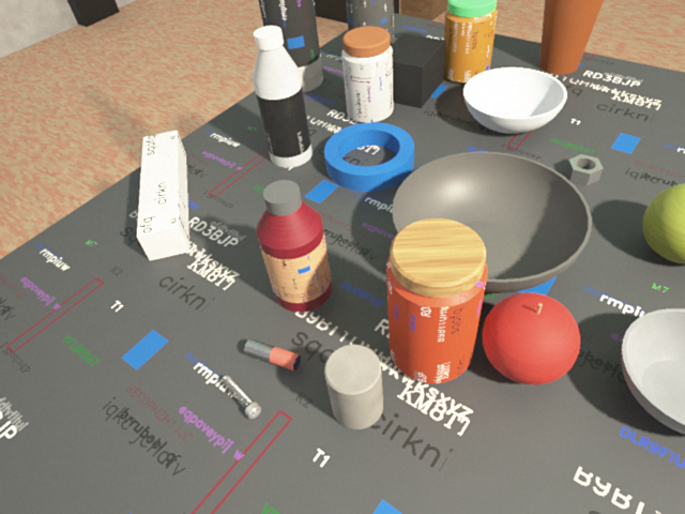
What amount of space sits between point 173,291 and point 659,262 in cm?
48.1

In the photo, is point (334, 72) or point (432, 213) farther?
point (334, 72)

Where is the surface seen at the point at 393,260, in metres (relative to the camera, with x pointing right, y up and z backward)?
(0.035, -0.003, -0.349)

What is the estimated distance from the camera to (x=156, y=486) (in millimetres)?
386

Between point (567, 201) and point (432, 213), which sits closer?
point (567, 201)

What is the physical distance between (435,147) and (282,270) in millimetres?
306

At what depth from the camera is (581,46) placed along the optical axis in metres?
0.71

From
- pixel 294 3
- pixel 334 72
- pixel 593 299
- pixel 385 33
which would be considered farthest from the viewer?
pixel 334 72

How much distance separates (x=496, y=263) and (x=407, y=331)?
0.17 metres

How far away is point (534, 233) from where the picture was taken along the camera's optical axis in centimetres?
51.8

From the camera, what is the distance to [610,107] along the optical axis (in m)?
0.67

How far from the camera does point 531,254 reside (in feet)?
1.65

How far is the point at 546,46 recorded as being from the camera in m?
0.72

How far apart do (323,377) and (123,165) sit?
193.3 centimetres

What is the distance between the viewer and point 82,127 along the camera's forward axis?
232.0cm

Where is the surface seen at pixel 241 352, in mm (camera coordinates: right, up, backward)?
(-92, -87, -461)

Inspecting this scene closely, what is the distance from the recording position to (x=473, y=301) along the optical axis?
1.148ft
